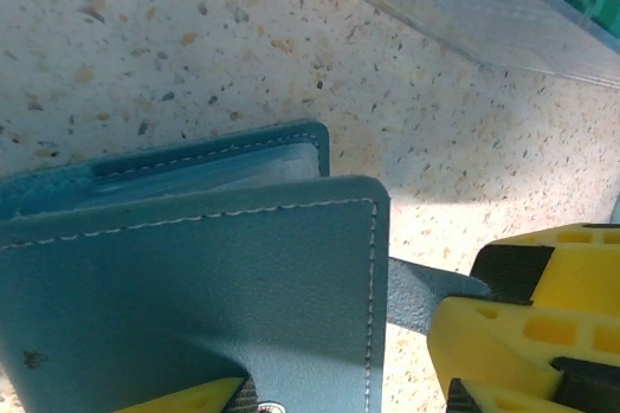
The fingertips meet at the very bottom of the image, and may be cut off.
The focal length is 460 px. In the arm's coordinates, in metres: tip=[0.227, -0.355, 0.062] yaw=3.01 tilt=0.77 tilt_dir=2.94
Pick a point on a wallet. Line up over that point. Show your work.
Wallet: pixel (134, 279)
Where the gripper would land: (333, 386)
Gap right in the picture ~ -0.028 m
Gap up in the picture ~ 0.033 m
Picture right, in the arm's axes = (cos(yaw), sin(yaw)) = (cos(3.01), sin(3.01)) = (-0.991, 0.131)
Picture up, in the arm's axes = (-sin(yaw), cos(yaw)) = (-0.131, -0.991)
Move = gap right * picture right + gap up * picture up = -0.028 * (-0.991, 0.131) + 0.033 * (-0.131, -0.991) = (0.023, -0.036) m
New position = tip + move = (0.227, -0.355) + (0.023, -0.036) = (0.250, -0.391) m
Distance to move = sqrt(0.023**2 + (-0.036)**2) = 0.043 m
Already lined up (within 0.02 m)? 0.043 >= 0.02, so no
